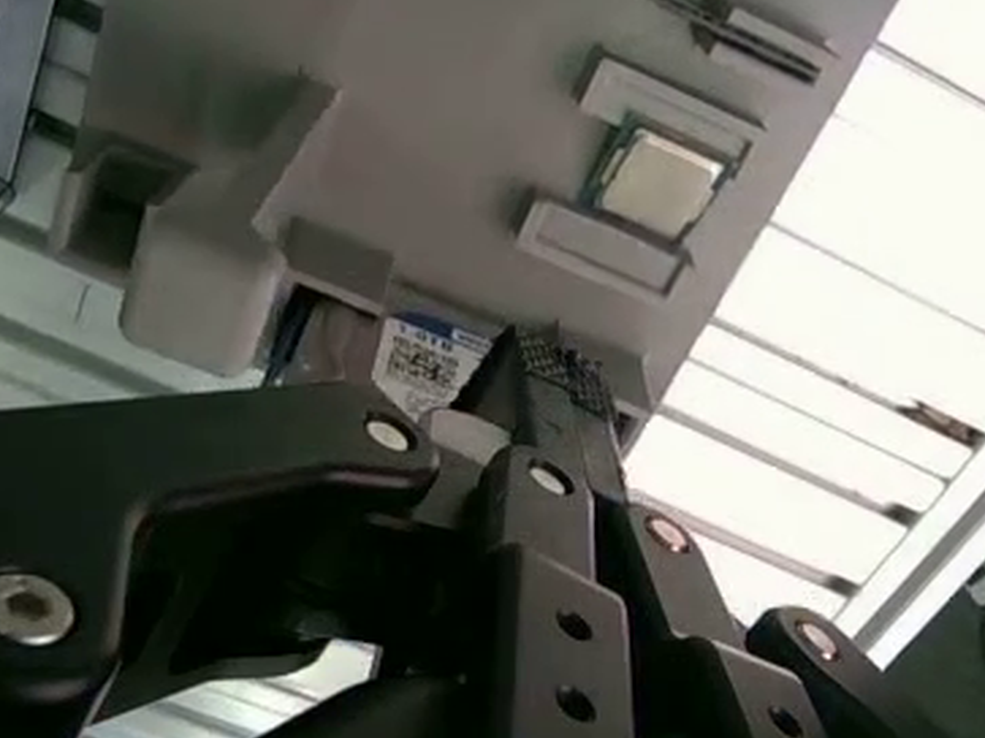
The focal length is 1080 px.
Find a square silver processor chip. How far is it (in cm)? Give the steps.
Position in the image: (655, 183)
Opposite edges: (610, 161), (706, 205)
Size in the image = sqrt((706 - 610)^2 + (205 - 161)^2) = 106 px
Actual size ≈ 3.4 cm
Distance from the camera = focal length * actual size / size in the image = 1080 * 3.4 / 106 = 34.6 cm
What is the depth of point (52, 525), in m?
0.079
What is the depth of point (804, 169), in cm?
35.1
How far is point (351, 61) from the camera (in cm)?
33.2
